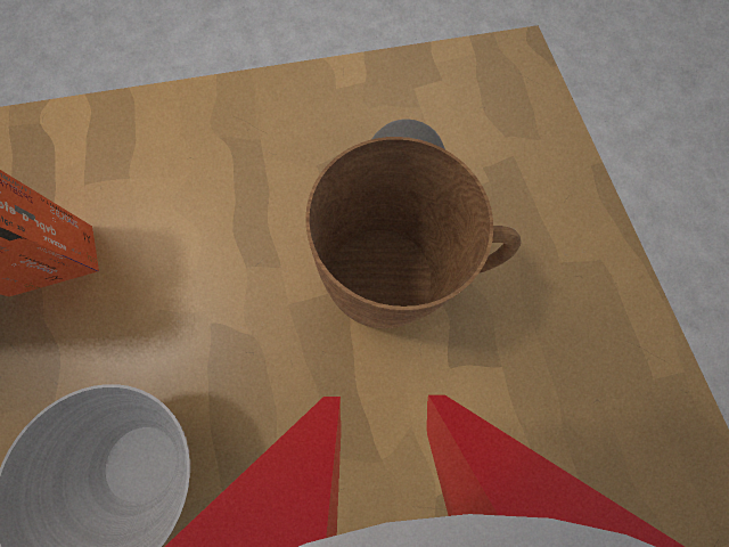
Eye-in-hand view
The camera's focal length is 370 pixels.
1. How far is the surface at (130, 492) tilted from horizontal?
about 0 deg
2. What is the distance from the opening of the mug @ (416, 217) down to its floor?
about 11.3 centimetres
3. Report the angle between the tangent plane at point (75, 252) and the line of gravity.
about 0 deg
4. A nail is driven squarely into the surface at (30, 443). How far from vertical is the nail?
about 68 deg
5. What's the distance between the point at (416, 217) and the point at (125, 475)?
about 27.7 centimetres
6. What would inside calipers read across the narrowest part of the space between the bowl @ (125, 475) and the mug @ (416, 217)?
about 11.8 centimetres
